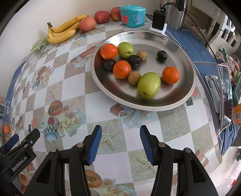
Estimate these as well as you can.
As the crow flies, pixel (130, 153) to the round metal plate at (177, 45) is 274 mm.
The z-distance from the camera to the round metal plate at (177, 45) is 171 mm.
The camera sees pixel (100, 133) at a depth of 109 mm.
